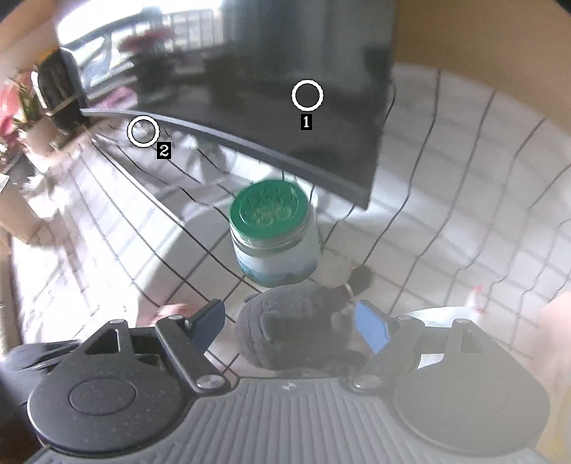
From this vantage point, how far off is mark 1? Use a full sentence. Seen from the camera, mark 1 lies at a depth of 15.6 cm.
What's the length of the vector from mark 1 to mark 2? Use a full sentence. The real-world distance between mark 1 and mark 2 is approximately 36.7 cm.
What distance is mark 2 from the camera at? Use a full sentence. The camera depth at mark 2 is 38.7 cm.
